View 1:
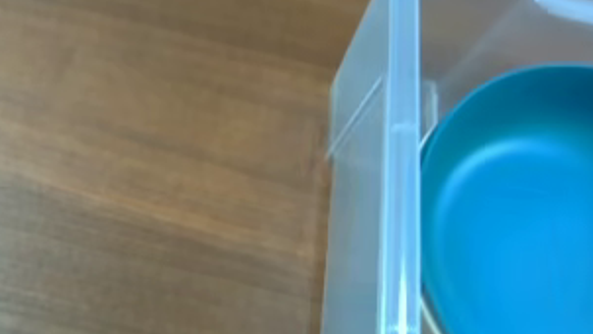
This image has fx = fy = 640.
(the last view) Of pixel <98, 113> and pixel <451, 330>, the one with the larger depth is pixel <98, 113>.
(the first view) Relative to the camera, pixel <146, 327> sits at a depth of 13 inches.
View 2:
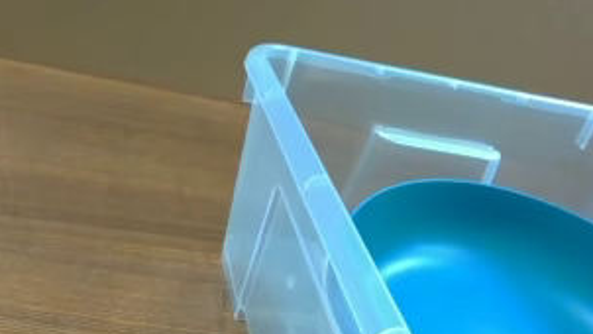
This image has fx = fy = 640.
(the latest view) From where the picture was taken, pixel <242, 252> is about 15 inches away.
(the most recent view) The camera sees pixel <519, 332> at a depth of 15 inches.
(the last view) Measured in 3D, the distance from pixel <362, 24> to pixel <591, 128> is 9 inches.
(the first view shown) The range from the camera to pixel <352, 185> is 14 inches.
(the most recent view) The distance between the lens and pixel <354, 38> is 25 inches.
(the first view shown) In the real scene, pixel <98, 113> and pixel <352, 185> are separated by 6 inches, point to point.
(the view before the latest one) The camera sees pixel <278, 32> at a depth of 17 inches.
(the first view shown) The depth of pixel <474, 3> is 15 inches.
